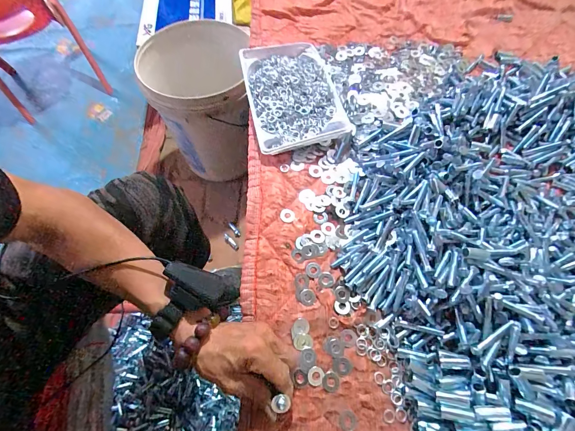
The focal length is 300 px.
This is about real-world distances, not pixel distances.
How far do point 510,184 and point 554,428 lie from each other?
32.1 cm

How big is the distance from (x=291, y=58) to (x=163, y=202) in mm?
363

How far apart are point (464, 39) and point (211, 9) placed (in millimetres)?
722

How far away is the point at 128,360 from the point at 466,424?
71.4 cm

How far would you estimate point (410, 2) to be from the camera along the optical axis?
0.63 metres

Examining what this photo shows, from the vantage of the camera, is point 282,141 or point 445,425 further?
point 282,141

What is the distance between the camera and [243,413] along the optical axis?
36.6cm

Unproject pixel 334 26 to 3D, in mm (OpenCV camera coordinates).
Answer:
(97, -387, 613)

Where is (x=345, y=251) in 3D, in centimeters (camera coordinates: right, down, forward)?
(8.4, 5.2, 43.0)

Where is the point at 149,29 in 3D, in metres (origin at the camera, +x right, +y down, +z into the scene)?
(-0.387, -0.519, 0.837)

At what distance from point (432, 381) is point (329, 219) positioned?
24.1cm

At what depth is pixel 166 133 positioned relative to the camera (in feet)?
3.39

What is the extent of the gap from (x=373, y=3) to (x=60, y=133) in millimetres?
1040

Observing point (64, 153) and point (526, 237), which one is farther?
point (64, 153)

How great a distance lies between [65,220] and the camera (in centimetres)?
32.8

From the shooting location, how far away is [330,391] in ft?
1.21

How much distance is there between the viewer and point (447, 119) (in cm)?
49.7

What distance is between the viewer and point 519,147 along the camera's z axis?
0.50m

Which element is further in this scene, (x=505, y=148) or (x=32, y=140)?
(x=32, y=140)

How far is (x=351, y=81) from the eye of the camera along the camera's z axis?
0.55m

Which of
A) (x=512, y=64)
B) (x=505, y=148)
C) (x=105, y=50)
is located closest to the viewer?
(x=505, y=148)

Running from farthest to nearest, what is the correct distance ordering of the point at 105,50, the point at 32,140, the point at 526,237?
1. the point at 105,50
2. the point at 32,140
3. the point at 526,237

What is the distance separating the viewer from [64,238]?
0.32m
